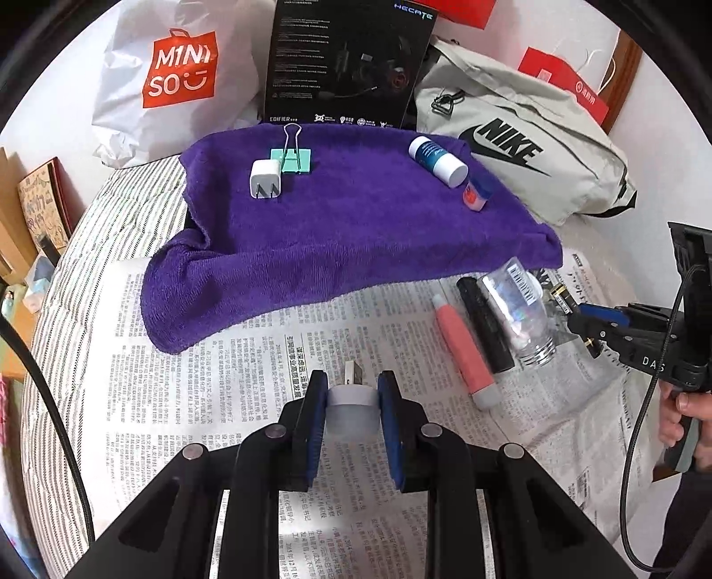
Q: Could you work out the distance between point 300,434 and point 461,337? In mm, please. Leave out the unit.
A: 132
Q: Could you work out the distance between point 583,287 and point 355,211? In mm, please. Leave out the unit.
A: 292
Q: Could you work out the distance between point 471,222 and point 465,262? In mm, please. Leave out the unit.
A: 81
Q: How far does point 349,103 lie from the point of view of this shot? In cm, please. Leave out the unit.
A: 30.6
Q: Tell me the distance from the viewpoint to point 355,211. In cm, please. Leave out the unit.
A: 22.8
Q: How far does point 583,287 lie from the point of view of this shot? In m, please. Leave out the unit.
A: 0.249
